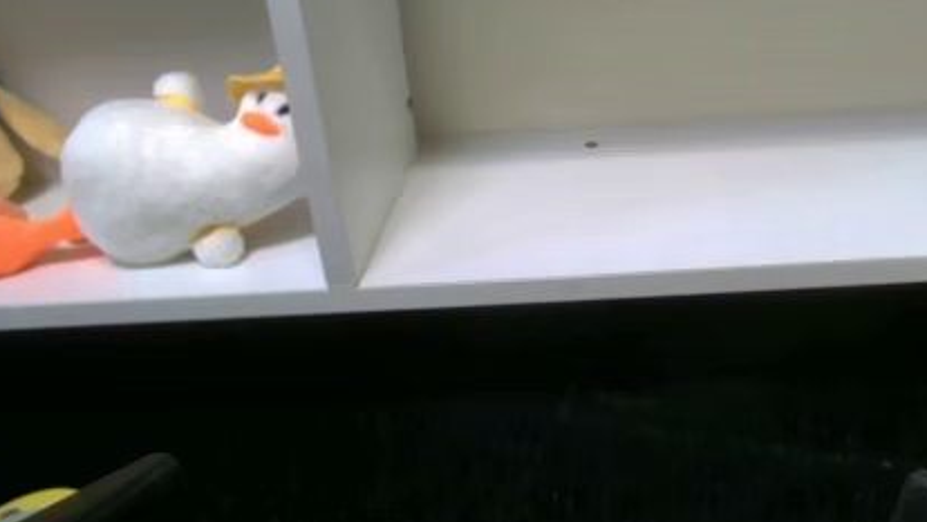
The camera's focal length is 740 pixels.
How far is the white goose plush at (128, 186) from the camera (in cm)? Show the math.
True span ≈ 7.3 cm
Edge pixels: (123, 102), (133, 263)
Span in pixels = √((133 − 123)² + (263 − 102)²) = 161 px
Depth = focal length × true span / span in pixels = 740 × 7.3 / 161 = 33.6 cm
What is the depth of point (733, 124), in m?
0.474
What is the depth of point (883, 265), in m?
0.316
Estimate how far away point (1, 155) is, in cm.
41.3
